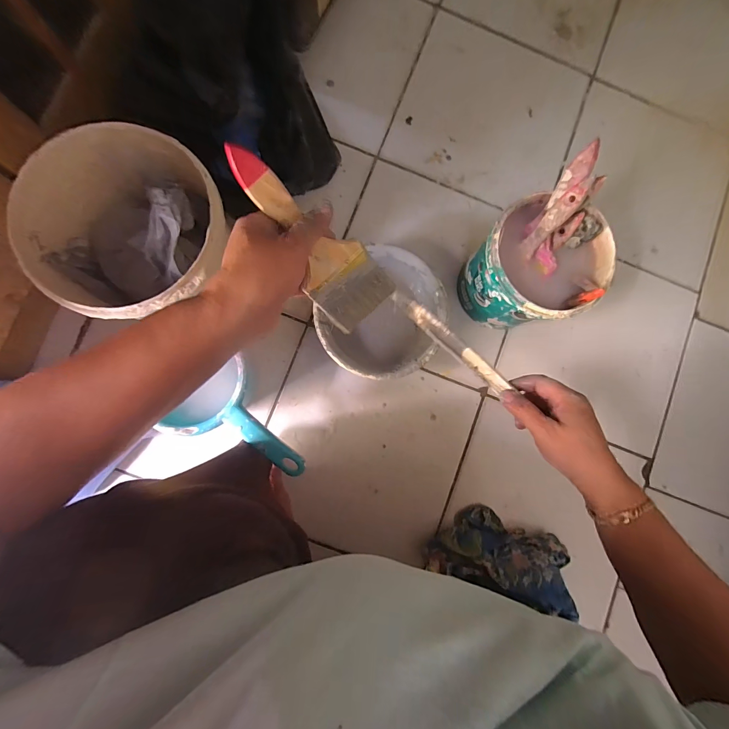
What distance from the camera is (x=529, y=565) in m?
0.50

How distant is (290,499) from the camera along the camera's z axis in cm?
50.7

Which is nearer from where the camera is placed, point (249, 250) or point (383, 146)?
point (249, 250)

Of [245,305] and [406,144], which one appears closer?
[245,305]

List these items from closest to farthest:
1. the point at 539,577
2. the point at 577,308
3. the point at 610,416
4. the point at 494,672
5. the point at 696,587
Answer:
the point at 494,672
the point at 696,587
the point at 577,308
the point at 539,577
the point at 610,416

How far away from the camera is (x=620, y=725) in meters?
0.16

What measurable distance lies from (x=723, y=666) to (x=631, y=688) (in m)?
0.15

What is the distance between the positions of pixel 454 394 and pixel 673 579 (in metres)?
0.32

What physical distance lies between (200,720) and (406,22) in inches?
34.37

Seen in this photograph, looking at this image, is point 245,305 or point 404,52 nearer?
point 245,305

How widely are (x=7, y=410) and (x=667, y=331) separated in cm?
82.3

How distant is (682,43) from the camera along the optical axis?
63.1 cm

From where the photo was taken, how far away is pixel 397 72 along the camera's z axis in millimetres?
578

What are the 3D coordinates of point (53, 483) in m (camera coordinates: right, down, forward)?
(-0.191, 0.073, 0.204)

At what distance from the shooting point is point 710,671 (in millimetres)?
253

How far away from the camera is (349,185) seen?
0.56m

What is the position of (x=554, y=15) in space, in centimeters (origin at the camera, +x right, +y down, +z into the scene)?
(34.3, -63.2, 59.9)

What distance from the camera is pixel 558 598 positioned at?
0.50 meters

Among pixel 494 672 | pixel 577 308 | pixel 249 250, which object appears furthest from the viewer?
pixel 577 308

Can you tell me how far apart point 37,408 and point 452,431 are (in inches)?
19.56

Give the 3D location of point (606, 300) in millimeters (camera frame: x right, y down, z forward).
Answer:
(414, -110, 568)

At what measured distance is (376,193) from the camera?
567 millimetres

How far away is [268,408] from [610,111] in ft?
2.65
